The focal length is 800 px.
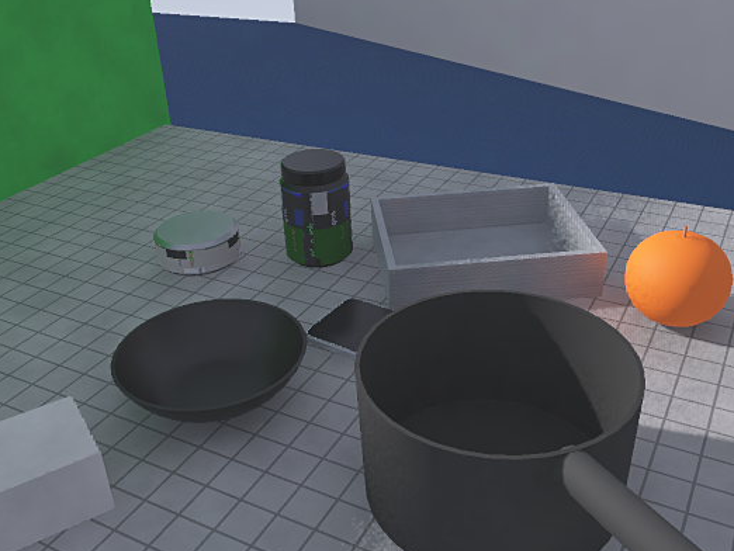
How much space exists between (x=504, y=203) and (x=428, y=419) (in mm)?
327

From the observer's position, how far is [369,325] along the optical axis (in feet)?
2.237

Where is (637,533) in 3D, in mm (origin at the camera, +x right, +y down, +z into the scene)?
(119, 113, 356)

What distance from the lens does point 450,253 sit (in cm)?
79.9

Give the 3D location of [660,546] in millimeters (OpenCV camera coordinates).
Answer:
(124, 115, 344)

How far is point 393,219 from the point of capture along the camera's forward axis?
2.727ft

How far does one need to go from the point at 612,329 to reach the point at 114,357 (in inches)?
14.08

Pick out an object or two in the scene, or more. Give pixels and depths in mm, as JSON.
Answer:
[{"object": "bowl", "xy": [210, 359], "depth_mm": 654}, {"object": "tray", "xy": [485, 236], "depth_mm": 827}, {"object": "jar", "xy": [315, 207], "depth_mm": 752}, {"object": "can", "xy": [197, 243], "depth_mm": 770}]

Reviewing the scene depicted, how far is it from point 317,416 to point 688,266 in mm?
311

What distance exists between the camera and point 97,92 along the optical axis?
42.18 inches

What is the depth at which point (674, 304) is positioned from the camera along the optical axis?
638 millimetres

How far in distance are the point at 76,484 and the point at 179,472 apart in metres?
0.073

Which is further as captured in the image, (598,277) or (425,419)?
(598,277)

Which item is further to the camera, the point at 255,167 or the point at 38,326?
the point at 255,167

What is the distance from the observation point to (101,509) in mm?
514

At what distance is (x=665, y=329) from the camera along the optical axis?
0.673 m

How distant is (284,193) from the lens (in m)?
0.759

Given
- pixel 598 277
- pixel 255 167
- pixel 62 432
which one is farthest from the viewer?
pixel 255 167
